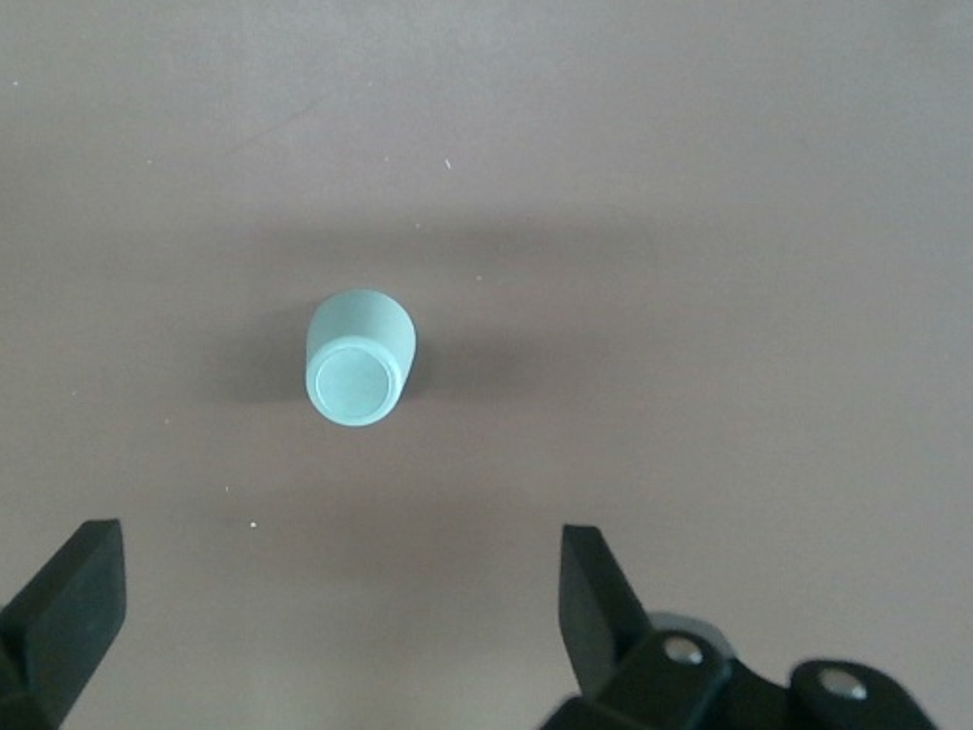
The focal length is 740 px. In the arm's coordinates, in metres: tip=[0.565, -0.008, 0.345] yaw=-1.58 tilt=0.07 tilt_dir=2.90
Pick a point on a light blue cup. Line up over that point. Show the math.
Light blue cup: pixel (362, 336)
Where the gripper would land: (385, 270)
Gap right in the image: about -0.012 m
Gap up in the image: about -0.024 m
Image right, in the arm's axes = (cos(yaw), sin(yaw)) = (cos(-1.58), sin(-1.58)) = (-0.009, -1.000)
Image up, in the arm's axes = (-sin(yaw), cos(yaw)) = (1.000, -0.009)
Move = gap right * image right + gap up * image up = -0.012 * (-0.009, -1.000) + (-0.024) * (1.000, -0.009) = (-0.024, 0.012) m
Target = tip + move = (0.565, -0.008) + (-0.024, 0.012) = (0.541, 0.004) m
Distance to move = sqrt((-0.024)^2 + 0.012^2) = 0.027 m
Lined up to begin with (within 0.02 m)? 0.027 >= 0.02, so no
